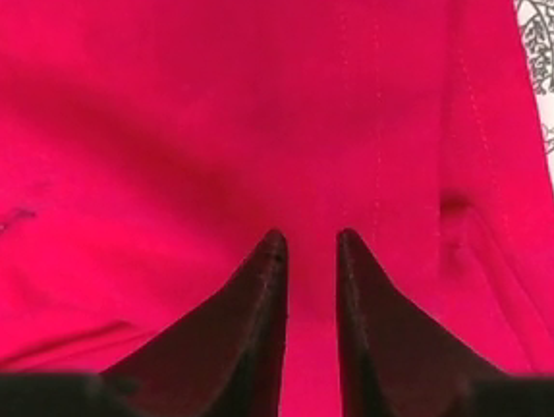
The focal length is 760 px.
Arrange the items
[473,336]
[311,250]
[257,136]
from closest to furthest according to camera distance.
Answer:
[257,136] → [311,250] → [473,336]

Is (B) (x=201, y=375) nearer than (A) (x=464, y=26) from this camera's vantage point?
Yes

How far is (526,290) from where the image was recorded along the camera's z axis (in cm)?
20.5

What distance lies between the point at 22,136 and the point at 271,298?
3.26 inches

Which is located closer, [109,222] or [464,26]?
[464,26]

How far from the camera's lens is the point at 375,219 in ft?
0.604

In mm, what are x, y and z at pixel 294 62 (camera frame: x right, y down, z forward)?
(4, -31, 160)

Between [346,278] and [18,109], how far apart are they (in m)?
0.087

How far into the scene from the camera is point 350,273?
0.118 meters

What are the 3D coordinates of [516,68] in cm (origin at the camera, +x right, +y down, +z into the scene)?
(5.4, -3.1, 16.5)

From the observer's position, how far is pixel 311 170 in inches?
6.96

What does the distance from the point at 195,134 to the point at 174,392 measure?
0.103 m

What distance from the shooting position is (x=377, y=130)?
0.554 ft

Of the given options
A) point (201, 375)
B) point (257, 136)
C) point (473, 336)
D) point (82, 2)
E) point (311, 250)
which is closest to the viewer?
point (201, 375)

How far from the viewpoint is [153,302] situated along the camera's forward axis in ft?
0.647

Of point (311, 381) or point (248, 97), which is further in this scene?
point (311, 381)

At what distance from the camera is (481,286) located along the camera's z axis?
202mm

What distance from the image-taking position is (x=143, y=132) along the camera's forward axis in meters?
0.169

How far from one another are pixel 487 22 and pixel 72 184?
0.323ft

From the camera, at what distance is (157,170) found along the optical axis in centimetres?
17.5

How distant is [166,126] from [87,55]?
2.3 cm

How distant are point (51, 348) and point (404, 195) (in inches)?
4.17

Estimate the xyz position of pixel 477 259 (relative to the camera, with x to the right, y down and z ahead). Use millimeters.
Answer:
(52, 13, 196)
